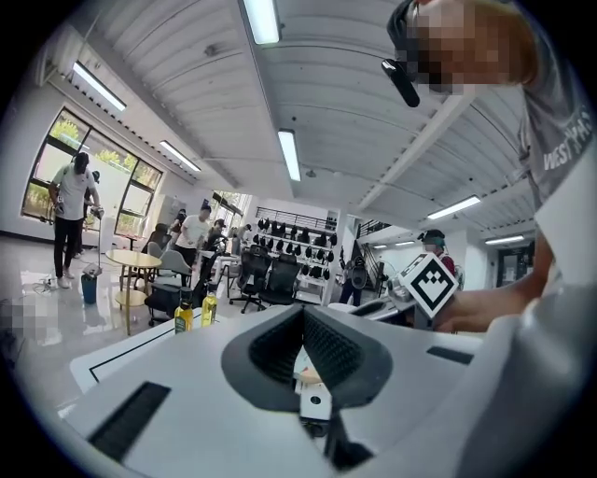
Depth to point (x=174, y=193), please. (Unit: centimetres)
It's roughly 343.7 centimetres from the lens.
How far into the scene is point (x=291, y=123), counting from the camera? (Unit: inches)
Roughly 65.9 inches from the viewpoint.
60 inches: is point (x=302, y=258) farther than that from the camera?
yes
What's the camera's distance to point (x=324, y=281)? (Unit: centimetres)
I'd say 322.3 centimetres.
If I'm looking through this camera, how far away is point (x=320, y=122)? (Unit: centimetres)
Point (x=320, y=122) sits about 157.0 centimetres away.
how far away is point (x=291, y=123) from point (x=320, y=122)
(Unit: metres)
The distance is about 0.415 metres.
